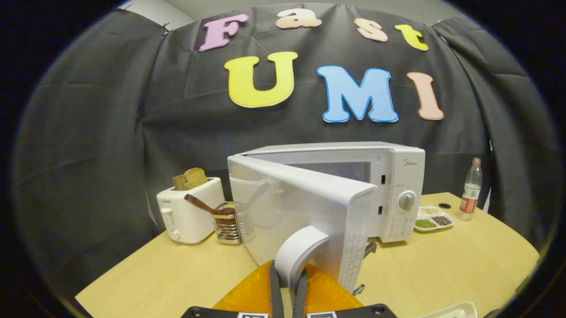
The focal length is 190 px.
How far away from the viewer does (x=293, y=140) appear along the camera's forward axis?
0.80 m

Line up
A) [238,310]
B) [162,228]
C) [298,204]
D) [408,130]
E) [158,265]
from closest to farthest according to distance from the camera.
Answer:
[238,310]
[298,204]
[158,265]
[408,130]
[162,228]

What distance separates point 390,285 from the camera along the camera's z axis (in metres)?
0.23

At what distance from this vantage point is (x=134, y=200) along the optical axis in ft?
2.21

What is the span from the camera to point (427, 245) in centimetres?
32.5

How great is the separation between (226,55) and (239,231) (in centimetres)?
94.0

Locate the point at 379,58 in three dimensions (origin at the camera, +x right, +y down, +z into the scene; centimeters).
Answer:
(49.2, -62.1, 73.1)

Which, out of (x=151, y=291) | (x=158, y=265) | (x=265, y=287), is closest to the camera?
(x=265, y=287)

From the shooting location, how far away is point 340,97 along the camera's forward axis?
76.0cm

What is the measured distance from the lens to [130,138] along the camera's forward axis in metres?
0.69

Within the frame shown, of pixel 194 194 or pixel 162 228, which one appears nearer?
pixel 194 194

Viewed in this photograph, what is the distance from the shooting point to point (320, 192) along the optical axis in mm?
122

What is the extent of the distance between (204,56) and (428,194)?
4.720 ft

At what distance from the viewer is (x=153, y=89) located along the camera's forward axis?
790mm

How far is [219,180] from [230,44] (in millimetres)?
841

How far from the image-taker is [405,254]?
1.046 ft

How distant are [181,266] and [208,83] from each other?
874 mm

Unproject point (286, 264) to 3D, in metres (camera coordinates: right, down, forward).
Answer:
(0.002, 0.080, 0.105)

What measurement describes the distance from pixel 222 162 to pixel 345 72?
2.447ft

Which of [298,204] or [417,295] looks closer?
[298,204]

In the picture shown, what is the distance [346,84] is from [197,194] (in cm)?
78.4

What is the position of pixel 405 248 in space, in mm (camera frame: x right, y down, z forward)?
(317, 249, 342)

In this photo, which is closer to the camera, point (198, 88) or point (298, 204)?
point (298, 204)
